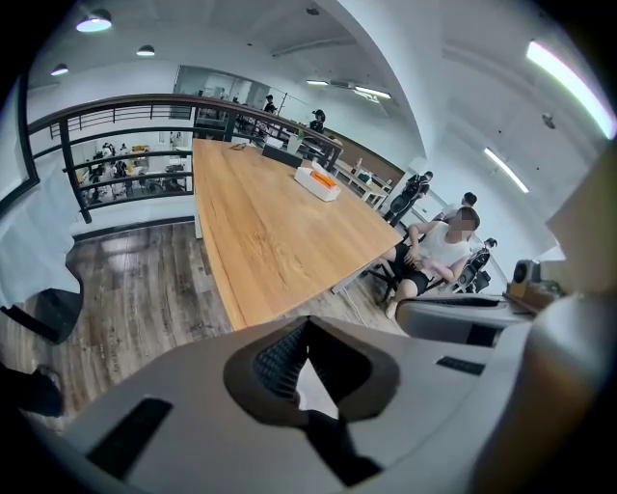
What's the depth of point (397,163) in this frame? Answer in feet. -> 12.5 ft
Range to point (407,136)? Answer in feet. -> 11.0 ft
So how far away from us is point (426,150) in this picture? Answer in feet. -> 9.8 ft
